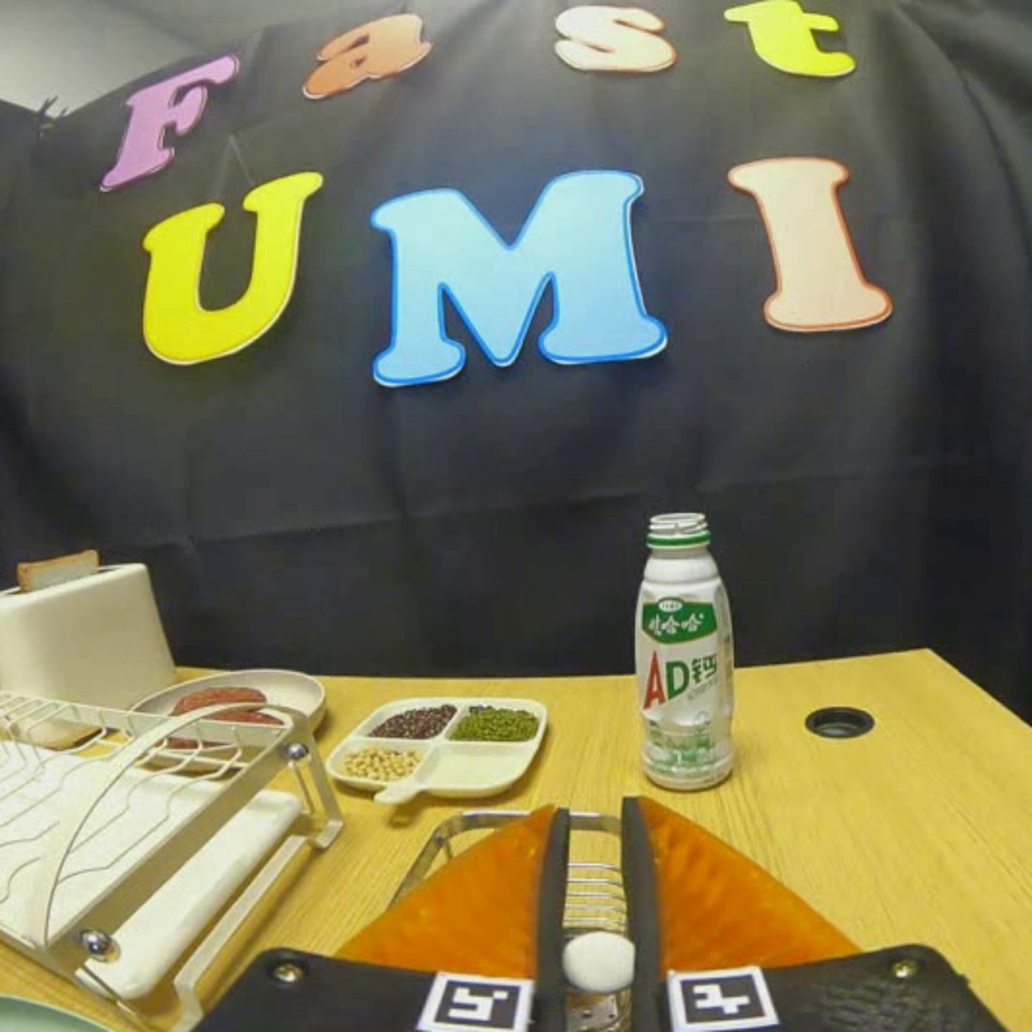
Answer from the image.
If the robot turned its wrist camera as little as possible so that the white dish rack near 109,847 just slipped out of view, would it turn left or right?
Answer:
Right
Pushing the bottle near 686,618 from its left side in the image, would it travel toward the middle or the edge of the photo?
Answer:
The edge
